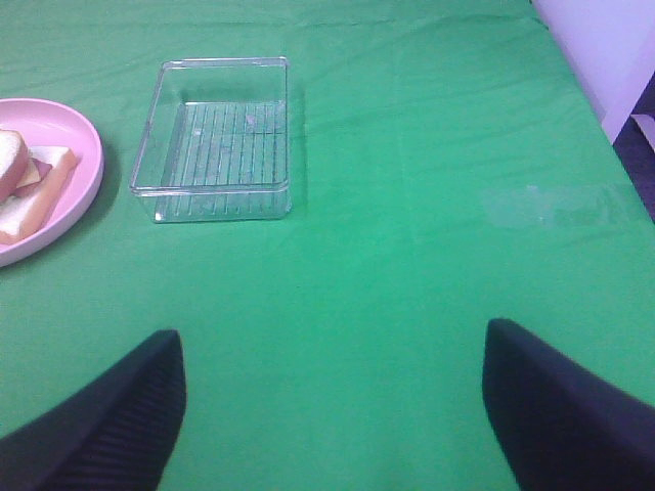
[request] What's the minimum gripper opening that fits around the tray, in centimetres? A rough figure will do. Return JSON.
[reply] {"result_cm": 14}
[request] how far between the plate at (x=77, y=153) and the sandwich at (x=26, y=188)
Measure in centimetres. A rough figure will do. Return JSON.
[reply] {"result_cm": 7}
[request] What's the range from the camera to the tray, in centimetres? A rough figure will do. Return JSON.
[reply] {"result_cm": 53}
[request] How far into the scene is the sandwich, counting from the camera, in centimetres? A rough figure will do. Return JSON.
[reply] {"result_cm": 44}
